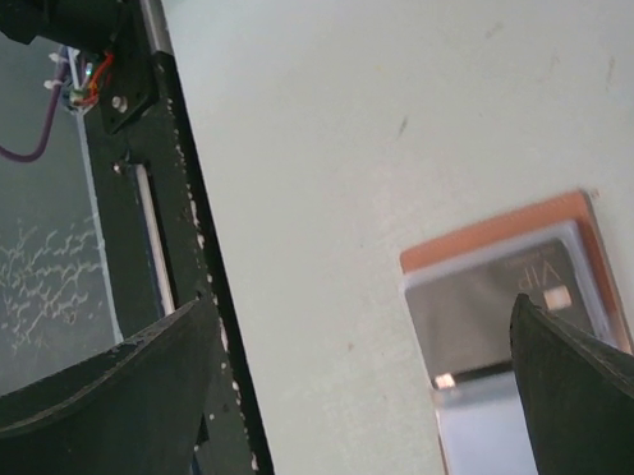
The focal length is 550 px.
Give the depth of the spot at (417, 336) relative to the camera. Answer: 28.3 cm.
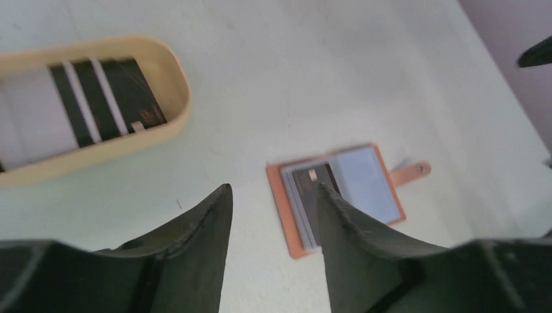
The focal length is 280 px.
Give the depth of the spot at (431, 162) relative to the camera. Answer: 40.6 cm.
